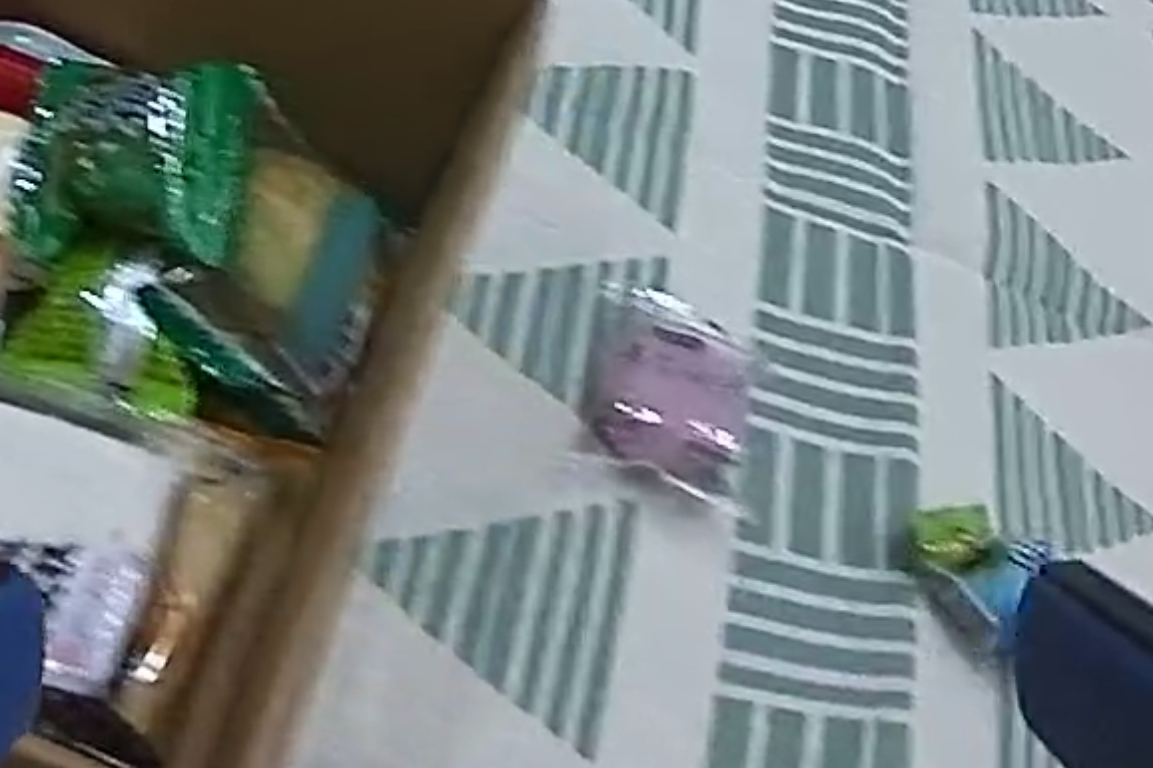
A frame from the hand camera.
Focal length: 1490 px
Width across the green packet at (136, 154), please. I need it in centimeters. 3.7 centimeters.
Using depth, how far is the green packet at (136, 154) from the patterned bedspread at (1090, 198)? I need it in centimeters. 36.6 centimeters.
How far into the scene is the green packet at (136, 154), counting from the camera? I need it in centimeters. 31.5 centimeters.
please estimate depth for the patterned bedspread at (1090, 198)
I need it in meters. 0.531 meters.
